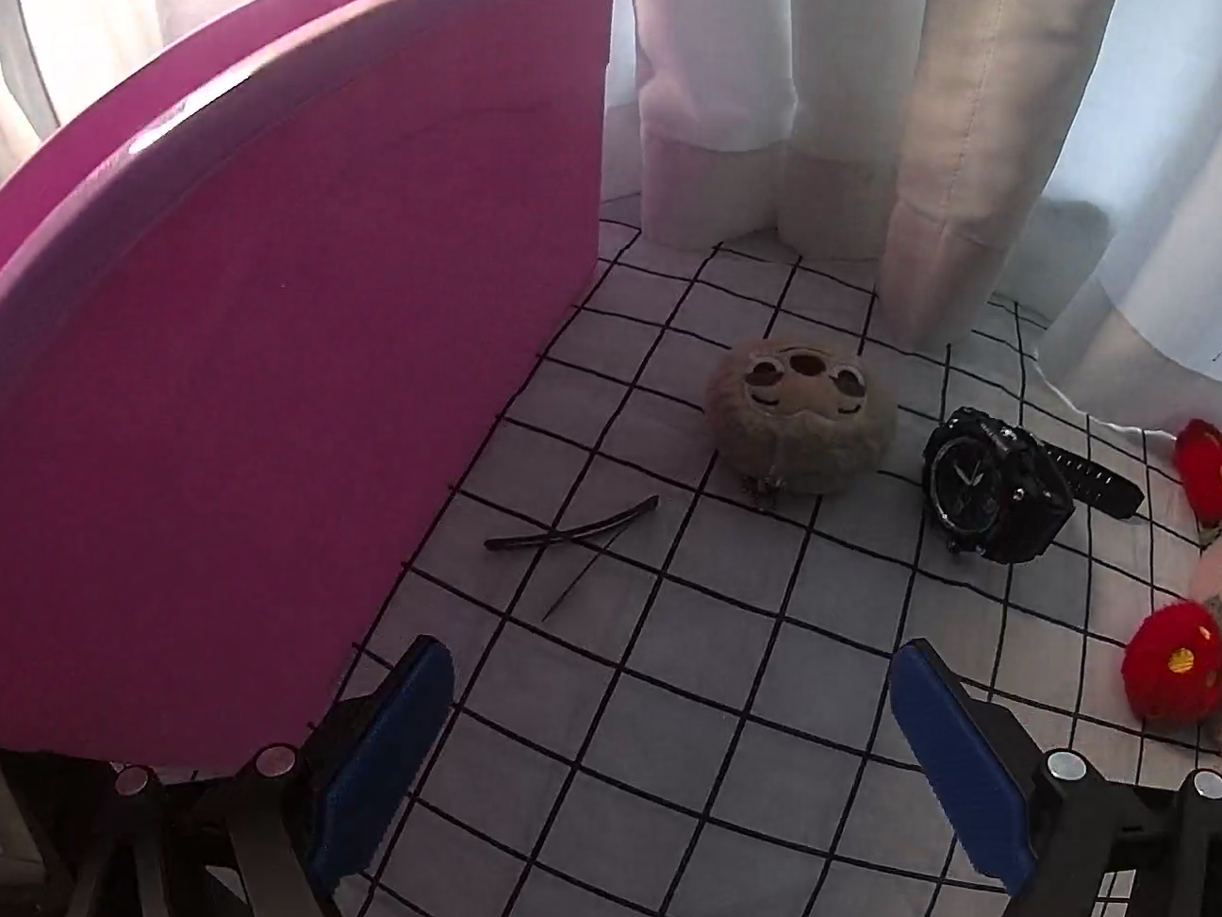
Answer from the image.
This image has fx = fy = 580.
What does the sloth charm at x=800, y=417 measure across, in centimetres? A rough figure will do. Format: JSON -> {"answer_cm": 7}
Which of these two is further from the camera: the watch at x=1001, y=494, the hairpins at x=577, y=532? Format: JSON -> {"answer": "hairpins"}
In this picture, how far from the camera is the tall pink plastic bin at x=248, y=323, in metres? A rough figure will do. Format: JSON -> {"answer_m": 0.10}
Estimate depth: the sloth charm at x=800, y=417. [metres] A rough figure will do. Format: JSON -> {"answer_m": 0.21}
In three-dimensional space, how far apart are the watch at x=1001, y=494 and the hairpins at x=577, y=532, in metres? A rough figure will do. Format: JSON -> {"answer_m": 0.16}
